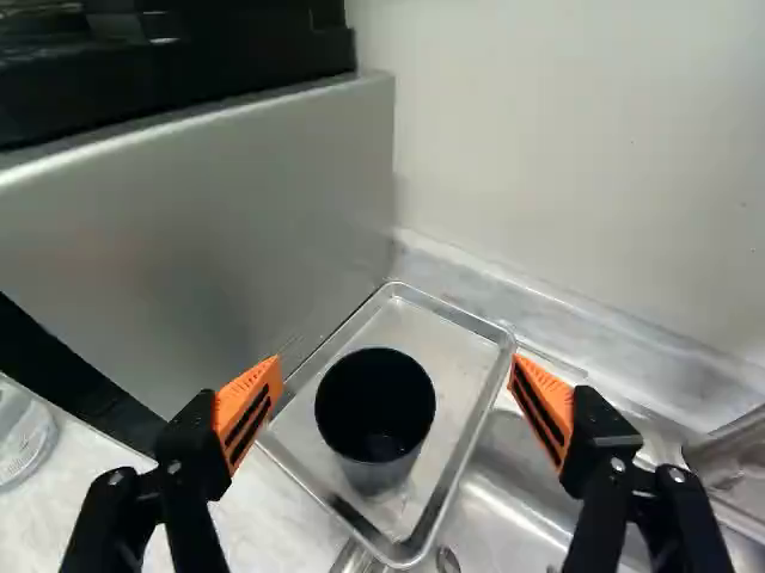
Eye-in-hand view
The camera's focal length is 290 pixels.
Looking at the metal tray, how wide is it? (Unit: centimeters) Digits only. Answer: 23.8
